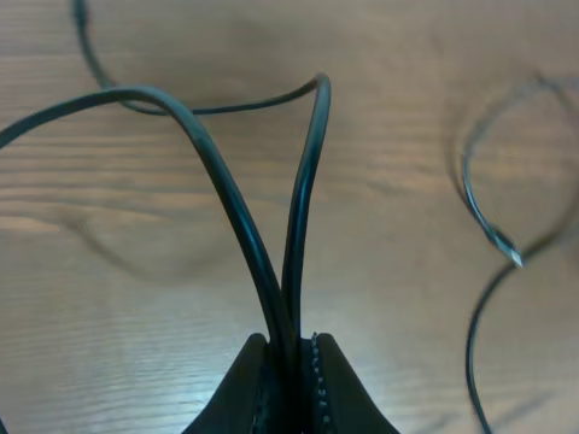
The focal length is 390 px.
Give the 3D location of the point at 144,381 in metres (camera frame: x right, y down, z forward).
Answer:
(-0.105, 0.120, 0.283)

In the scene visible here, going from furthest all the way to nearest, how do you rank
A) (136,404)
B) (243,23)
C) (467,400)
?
(243,23) → (467,400) → (136,404)

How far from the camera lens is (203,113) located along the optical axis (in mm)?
316

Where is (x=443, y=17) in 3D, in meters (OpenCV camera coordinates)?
(0.140, -0.182, 0.354)

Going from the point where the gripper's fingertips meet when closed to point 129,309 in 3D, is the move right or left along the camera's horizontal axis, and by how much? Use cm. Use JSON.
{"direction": "left", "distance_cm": 11.8}

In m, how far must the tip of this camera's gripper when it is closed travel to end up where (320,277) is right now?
0.215

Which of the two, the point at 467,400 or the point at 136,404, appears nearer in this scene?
the point at 136,404

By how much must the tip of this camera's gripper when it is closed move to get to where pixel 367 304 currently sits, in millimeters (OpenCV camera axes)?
(62, 35, 214)

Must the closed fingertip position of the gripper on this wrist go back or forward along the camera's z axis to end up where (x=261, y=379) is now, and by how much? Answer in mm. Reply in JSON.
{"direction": "back", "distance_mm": 21}

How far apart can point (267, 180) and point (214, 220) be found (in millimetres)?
52

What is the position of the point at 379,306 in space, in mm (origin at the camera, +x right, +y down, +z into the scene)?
(71, 71, 310)

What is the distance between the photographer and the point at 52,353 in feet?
0.915

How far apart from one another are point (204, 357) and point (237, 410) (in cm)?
24.8

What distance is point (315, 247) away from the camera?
1.021 feet

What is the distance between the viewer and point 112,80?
0.312 m

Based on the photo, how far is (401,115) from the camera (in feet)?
1.101

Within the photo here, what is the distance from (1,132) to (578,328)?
489 mm

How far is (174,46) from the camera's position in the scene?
1.053 feet

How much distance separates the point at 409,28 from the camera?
348 millimetres

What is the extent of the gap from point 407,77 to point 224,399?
336 mm

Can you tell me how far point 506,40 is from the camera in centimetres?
35.8

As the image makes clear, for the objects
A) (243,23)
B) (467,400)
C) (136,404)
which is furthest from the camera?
(243,23)

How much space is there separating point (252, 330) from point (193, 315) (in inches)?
1.81

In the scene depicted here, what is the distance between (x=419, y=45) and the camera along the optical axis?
0.347 m

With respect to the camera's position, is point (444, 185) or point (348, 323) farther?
point (444, 185)

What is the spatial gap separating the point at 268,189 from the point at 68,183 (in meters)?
0.152

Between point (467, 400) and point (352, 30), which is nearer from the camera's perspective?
point (467, 400)
